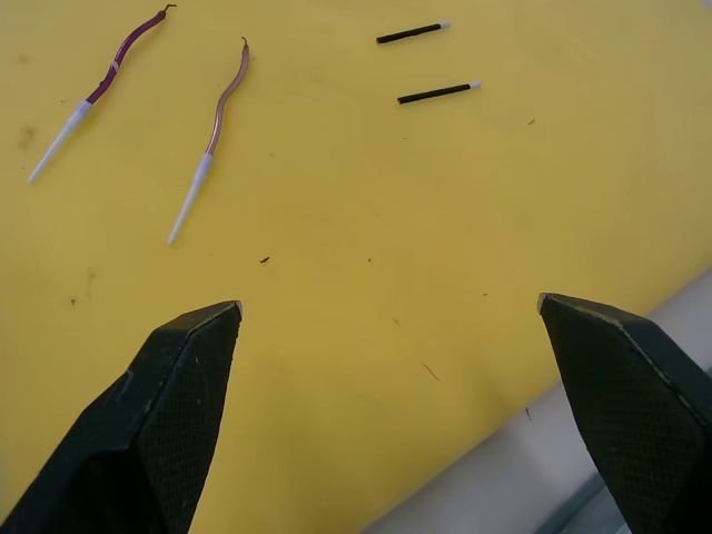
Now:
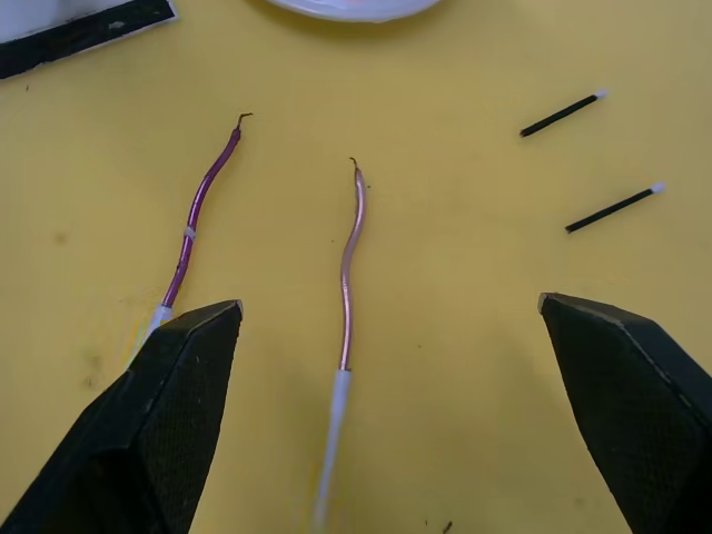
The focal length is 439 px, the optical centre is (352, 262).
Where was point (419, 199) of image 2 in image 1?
[288, 69]
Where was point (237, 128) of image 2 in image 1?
[163, 11]
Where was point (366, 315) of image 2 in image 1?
[232, 128]
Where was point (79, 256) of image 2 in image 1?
[33, 72]
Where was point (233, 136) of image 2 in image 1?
[159, 14]
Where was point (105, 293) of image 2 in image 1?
[48, 95]
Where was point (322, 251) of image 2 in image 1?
[208, 90]
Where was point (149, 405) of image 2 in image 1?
on the gripper
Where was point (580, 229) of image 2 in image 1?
[409, 103]
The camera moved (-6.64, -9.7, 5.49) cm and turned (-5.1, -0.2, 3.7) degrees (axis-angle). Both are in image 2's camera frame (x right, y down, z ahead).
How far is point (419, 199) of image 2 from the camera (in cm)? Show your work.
In image 1: (288, 69)
Lens distortion: small
Without the rotation = (288, 69) rotated by (5.1, 0.2, -3.7) degrees = (273, 25)
Disparity in y = 25 - 199 = -174 px
Pixels from centre = 25 - 262 = -237 px
Depth = (focal length * move down - pixels from centre * move ahead) / disparity = (439 * (-9.7) - (-237) * 5.49) / (-174) = (-4258.3 - (-1301.13)) / (-174) = -2957.17 / (-174) = 17.0 cm
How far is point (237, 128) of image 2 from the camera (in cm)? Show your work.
In image 1: (163, 11)
Lens distortion: small
Without the rotation = (163, 11) rotated by (5.1, 0.2, -3.7) degrees = (136, -30)
Disparity in y = -30 - 128 = -158 px
Pixels from centre = -30 - 262 = -292 px
Depth = (focal length * move down - pixels from centre * move ahead) / disparity = (439 * (-9.7) - (-292) * 5.49) / (-158) = (-4258.3 - (-1603.08)) / (-158) = -2655.22 / (-158) = 16.8 cm
